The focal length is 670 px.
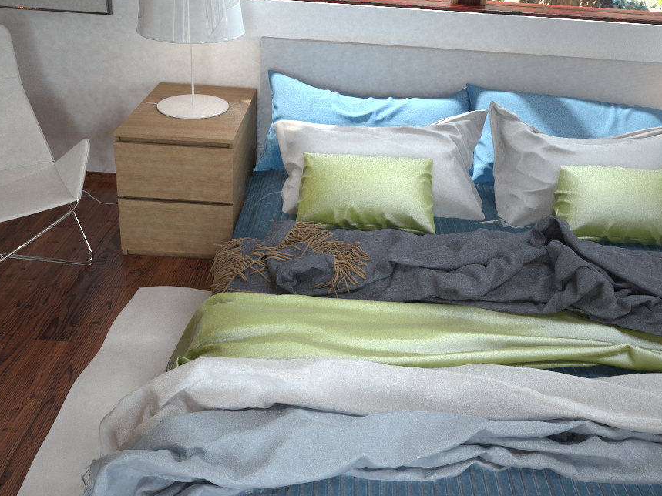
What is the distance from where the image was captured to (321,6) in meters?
2.73

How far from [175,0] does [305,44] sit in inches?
26.4

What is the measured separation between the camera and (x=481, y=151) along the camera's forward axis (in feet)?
8.84

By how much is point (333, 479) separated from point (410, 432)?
184 mm

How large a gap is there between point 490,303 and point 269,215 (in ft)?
2.88

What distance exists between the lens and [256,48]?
2.83 metres

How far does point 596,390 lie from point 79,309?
1.65 m

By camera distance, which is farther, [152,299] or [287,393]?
[152,299]

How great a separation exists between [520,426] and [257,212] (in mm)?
1273

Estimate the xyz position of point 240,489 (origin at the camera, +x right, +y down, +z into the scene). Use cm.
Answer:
(-17, 45, 137)

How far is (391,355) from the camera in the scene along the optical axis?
1.64m

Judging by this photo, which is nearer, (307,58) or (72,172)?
(72,172)

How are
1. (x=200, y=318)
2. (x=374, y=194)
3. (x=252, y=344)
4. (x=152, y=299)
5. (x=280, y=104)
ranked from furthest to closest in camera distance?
1. (x=280, y=104)
2. (x=152, y=299)
3. (x=374, y=194)
4. (x=200, y=318)
5. (x=252, y=344)

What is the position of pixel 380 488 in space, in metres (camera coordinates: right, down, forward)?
(0.10, 0.47, 1.43)

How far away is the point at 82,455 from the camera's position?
1.82 metres

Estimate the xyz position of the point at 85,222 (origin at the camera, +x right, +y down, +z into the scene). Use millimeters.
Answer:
(-1022, -108, 2856)

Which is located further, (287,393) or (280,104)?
(280,104)

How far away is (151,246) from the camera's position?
2.62 metres

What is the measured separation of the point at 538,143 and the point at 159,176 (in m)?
1.39

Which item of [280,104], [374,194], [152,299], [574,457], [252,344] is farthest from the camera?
[280,104]

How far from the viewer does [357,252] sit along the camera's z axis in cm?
201

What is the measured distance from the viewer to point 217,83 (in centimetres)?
292

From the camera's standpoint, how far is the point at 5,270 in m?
2.53
